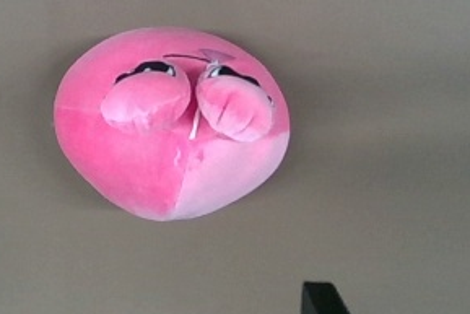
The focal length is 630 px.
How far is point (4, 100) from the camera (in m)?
0.58
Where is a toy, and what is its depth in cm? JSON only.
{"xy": [126, 121], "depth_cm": 38.9}
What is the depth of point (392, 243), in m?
0.60
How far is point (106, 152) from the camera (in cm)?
45.4
